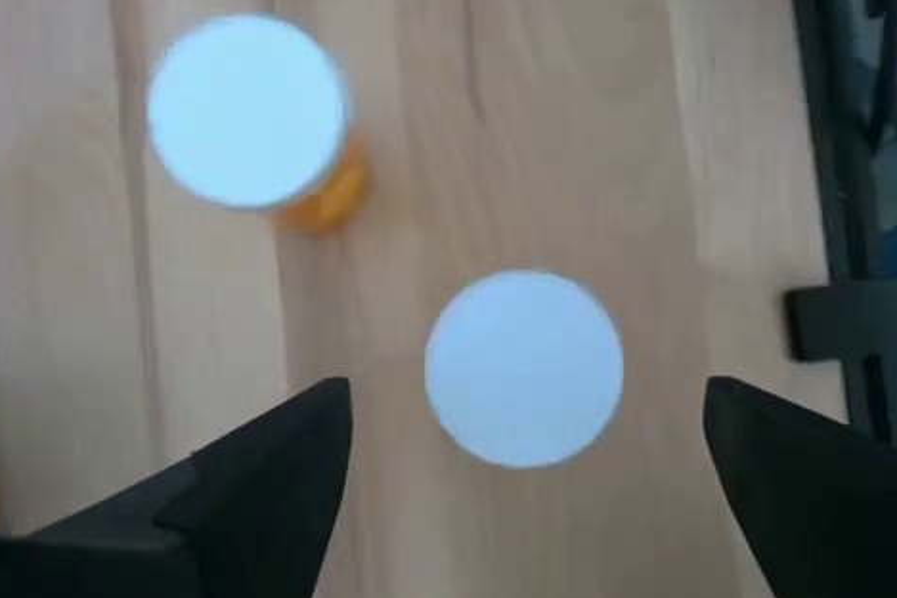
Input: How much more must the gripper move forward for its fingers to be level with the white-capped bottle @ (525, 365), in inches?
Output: 1.1 in.
